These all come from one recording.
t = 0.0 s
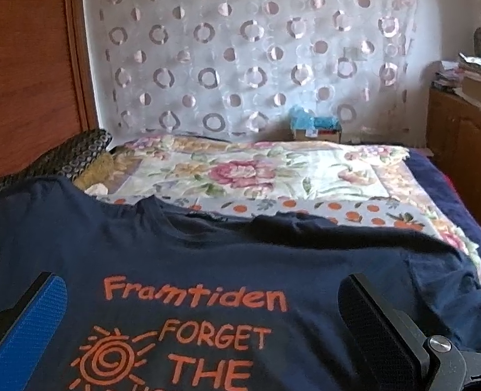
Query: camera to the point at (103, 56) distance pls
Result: about 2.06 metres
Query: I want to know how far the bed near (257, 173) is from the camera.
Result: about 1.21 metres
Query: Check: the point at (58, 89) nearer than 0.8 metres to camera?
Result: no
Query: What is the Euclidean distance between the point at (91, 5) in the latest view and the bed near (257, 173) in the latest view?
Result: about 1.85 metres
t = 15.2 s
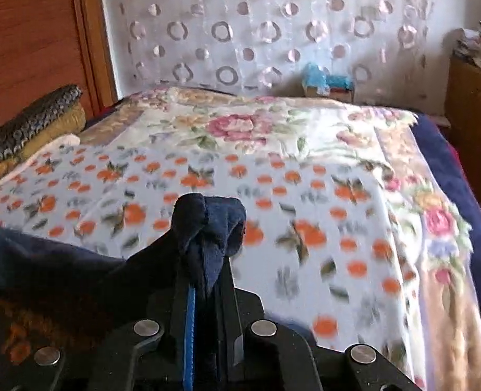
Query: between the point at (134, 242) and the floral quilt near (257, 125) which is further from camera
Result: the floral quilt near (257, 125)
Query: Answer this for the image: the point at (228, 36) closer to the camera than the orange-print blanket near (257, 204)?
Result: no
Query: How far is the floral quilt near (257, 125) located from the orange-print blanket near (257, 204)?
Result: about 0.89 metres
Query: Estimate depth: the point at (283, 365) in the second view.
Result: about 0.06 metres
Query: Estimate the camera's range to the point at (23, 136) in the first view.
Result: about 0.95 metres
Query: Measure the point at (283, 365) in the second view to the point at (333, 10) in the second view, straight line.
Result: about 2.16 metres
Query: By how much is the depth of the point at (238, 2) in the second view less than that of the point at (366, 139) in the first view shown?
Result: 0.28 metres
